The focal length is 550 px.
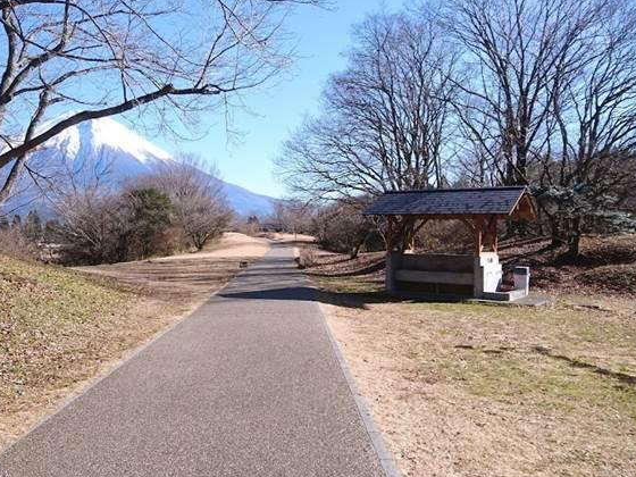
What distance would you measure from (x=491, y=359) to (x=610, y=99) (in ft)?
64.0

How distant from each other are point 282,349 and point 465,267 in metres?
11.1

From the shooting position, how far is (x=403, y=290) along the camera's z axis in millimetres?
18647

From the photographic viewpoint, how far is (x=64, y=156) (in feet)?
45.0

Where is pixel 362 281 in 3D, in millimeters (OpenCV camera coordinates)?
(1804, 1719, 22391)

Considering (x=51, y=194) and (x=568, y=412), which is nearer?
(x=568, y=412)

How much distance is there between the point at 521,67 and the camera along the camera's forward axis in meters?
24.8

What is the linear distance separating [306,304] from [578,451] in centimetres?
969

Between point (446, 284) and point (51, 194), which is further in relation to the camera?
point (446, 284)

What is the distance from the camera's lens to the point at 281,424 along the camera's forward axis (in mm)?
5119

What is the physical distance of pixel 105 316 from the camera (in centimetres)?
1130

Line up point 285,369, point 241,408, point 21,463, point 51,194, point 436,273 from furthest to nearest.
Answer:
point 436,273 → point 51,194 → point 285,369 → point 241,408 → point 21,463

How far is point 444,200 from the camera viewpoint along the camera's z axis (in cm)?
1764

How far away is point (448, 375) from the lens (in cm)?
756

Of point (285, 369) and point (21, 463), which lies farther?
point (285, 369)

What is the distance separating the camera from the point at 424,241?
3146 centimetres

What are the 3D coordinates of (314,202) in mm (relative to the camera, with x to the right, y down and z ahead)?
(-202, -1754, 27109)

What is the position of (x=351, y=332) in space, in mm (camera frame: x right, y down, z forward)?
(648, 1821, 10787)

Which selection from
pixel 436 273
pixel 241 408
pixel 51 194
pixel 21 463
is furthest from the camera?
pixel 436 273

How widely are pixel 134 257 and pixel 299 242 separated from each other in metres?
23.9

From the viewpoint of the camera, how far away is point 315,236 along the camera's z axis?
61.4 meters

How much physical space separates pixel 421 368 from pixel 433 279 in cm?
972

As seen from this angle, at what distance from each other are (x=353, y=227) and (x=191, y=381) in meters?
28.5
